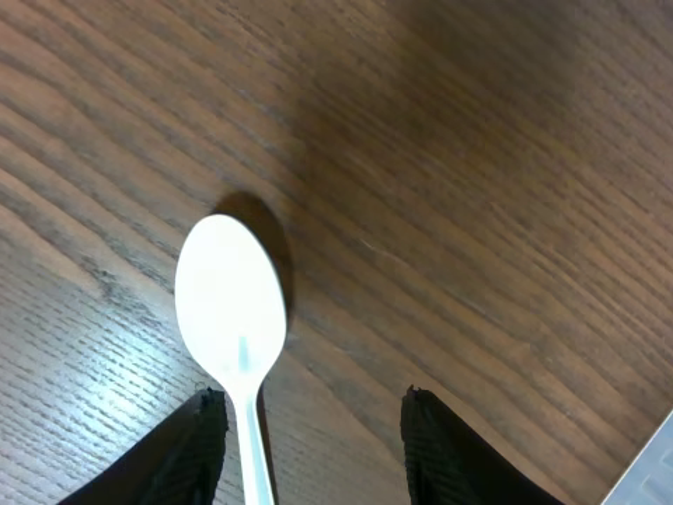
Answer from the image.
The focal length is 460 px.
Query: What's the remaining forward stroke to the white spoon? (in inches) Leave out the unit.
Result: 2.6
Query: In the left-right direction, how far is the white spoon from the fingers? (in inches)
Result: left: 1.1
